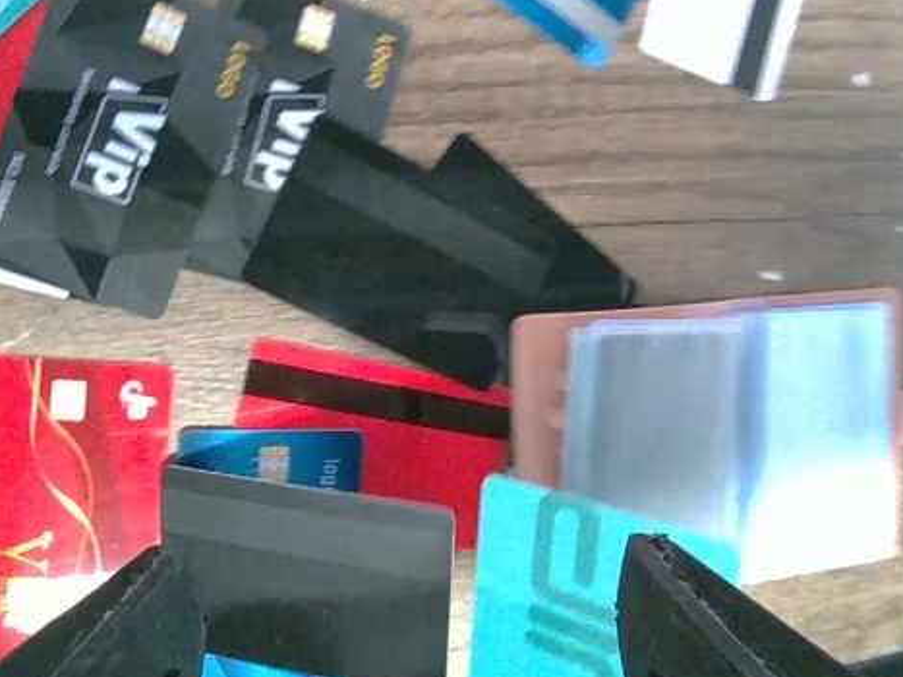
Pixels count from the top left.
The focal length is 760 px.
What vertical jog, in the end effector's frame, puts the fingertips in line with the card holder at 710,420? down 2.7 in
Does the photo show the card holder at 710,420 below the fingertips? no
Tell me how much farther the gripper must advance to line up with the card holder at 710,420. around 5.5 in
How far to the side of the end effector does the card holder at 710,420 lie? right 3.9 in
